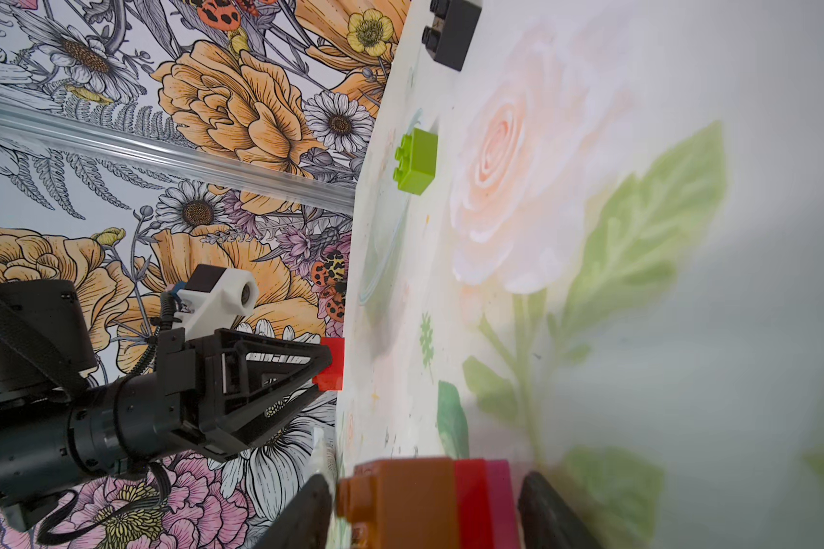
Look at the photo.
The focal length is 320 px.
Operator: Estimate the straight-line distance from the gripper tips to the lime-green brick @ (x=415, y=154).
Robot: Around 0.202 meters
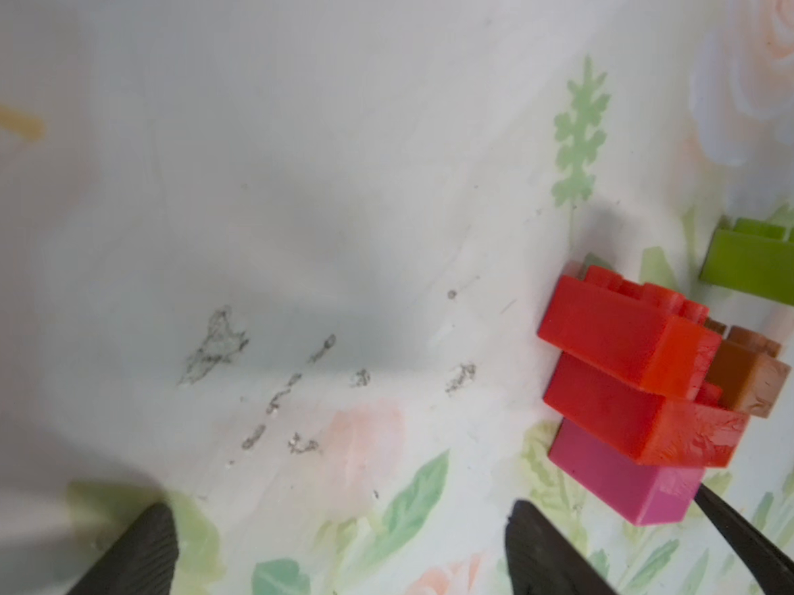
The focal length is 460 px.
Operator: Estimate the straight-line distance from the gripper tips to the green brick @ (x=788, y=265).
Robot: Around 0.174 meters
